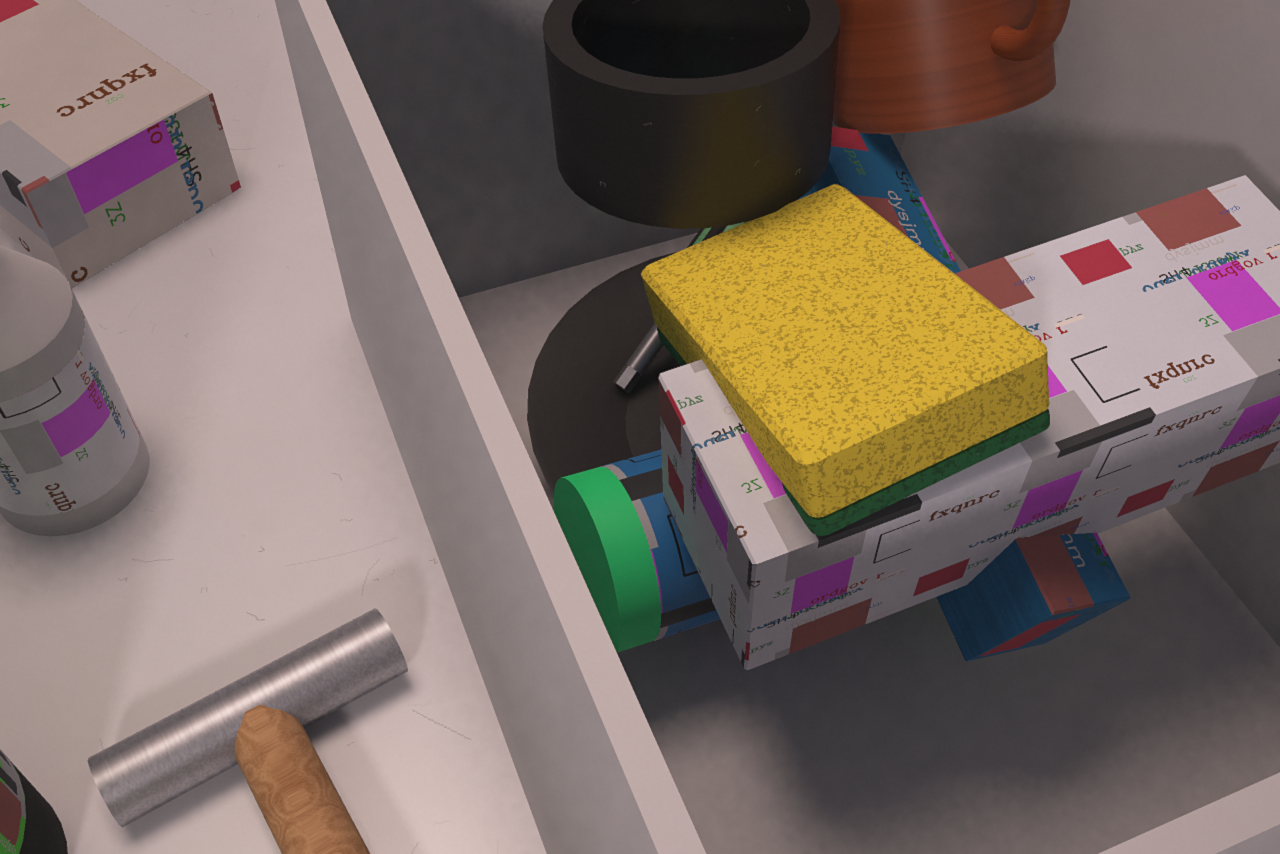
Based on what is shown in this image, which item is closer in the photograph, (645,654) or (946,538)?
(946,538)

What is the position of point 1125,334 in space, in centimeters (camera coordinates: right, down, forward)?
(14.2, -2.7, 36.5)

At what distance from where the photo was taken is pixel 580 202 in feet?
1.924

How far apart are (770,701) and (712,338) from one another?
172mm

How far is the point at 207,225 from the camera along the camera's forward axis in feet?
2.086

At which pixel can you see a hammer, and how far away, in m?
(261,740), 0.433 m

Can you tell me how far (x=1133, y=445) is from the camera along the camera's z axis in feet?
1.183

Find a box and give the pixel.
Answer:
(1109, 454)

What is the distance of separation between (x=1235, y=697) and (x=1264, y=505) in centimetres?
7.4

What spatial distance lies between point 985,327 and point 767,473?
0.230 ft

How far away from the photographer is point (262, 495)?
53.0 cm

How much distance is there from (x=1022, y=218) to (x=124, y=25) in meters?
0.535

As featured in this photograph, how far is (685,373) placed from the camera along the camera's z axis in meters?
0.363

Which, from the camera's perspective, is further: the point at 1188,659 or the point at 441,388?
the point at 1188,659

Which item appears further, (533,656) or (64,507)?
(64,507)

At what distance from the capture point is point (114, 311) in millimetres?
597

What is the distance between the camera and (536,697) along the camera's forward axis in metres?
0.321

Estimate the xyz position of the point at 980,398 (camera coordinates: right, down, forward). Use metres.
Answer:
(0.088, -0.007, 0.322)

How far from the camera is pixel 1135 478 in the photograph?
0.382 m
